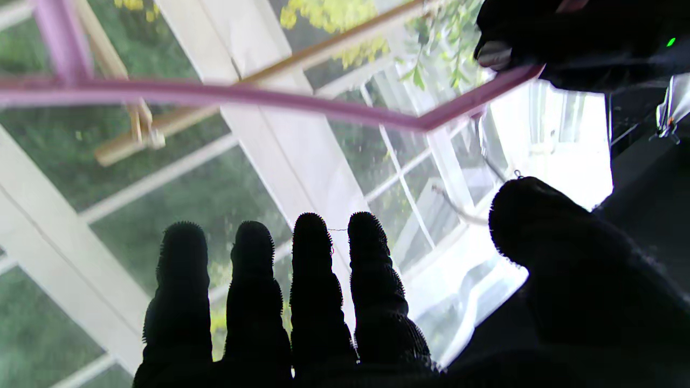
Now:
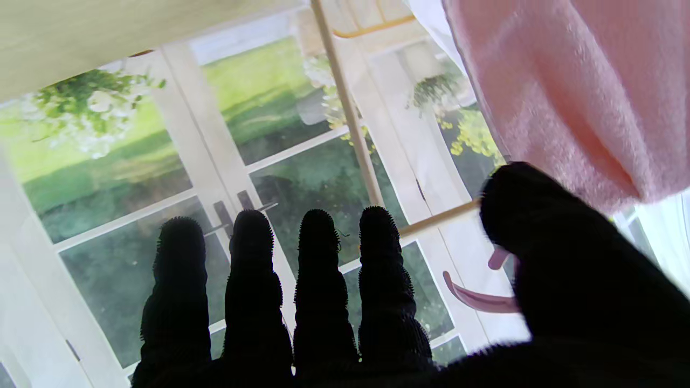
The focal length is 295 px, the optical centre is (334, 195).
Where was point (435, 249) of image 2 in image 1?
[266, 153]
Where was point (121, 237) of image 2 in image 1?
out of view
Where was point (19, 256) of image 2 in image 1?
out of view
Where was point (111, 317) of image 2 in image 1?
out of view
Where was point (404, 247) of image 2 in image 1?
[224, 151]
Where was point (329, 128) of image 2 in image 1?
out of view
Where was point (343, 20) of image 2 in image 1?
out of view
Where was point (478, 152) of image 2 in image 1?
[318, 26]
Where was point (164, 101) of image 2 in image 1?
out of view
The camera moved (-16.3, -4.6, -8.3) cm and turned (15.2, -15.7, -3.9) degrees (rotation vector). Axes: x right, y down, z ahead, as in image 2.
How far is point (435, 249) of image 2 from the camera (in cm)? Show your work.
Match in image 1: (266, 153)
Lens distortion: small
Corrected for the turn = (266, 153) rotated by (-15.2, 15.7, 3.9) degrees = (349, 231)
Disparity in x = 349 - 435 = -86 px
Pixels from centre = 349 - 334 = 15 px
Depth = (focal length * move right - pixels from centre * move ahead) / disparity = (295 * (-16.3) - 15 * (-8.3)) / (-86) = (-4808.5 - (-124.5)) / (-86) = -4684 / (-86) = 54.5 cm
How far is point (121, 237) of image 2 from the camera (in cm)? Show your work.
Match in image 1: out of view, so can't triangulate
Depth ~ 44.8 cm
